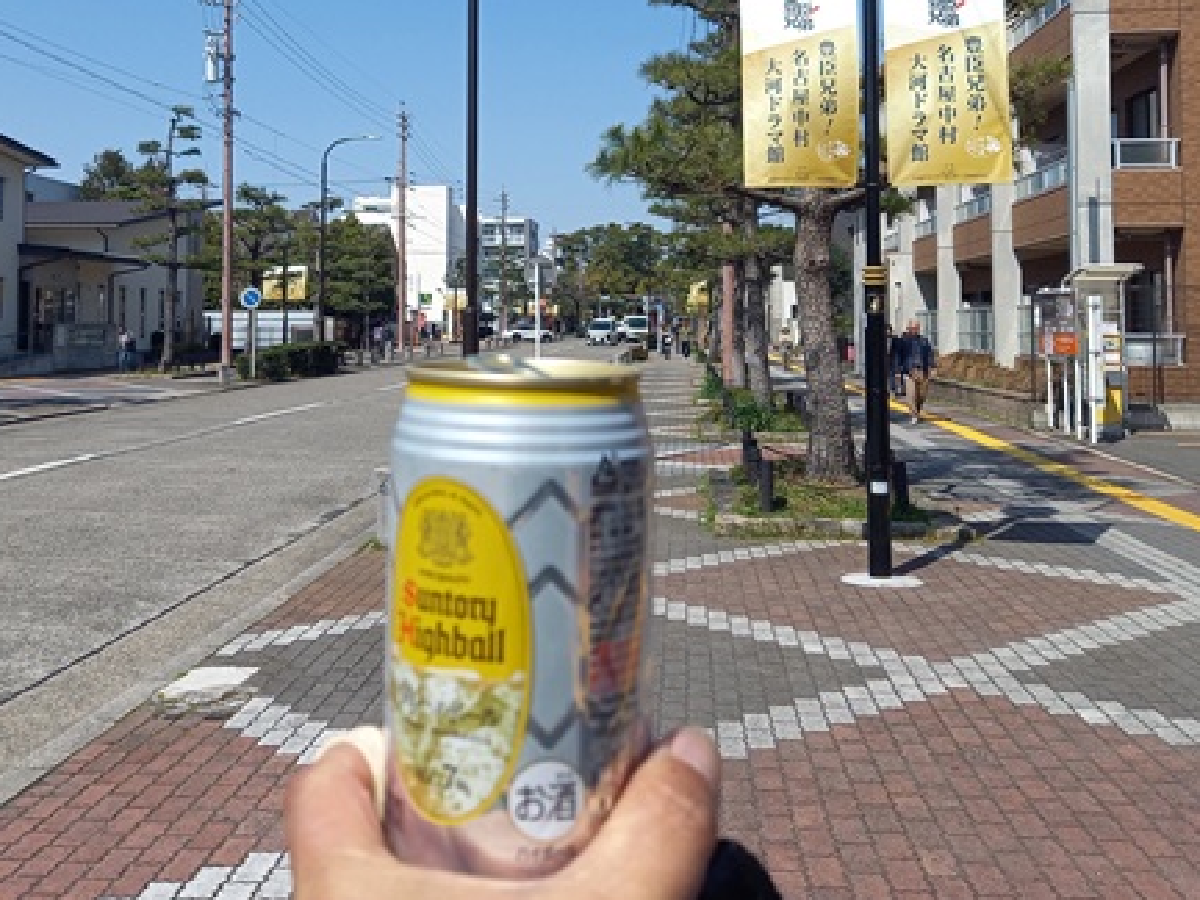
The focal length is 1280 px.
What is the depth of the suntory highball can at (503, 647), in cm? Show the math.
Endpoints: (524, 358), (510, 878)
Actual size ≈ 13.1 cm
Size in pixels = √((524 − 510)² + (878 − 358)²) = 520 px
Distance from the camera = focal length × actual size / size in pixels = 1280 × 13.1 / 520 = 32.2 cm
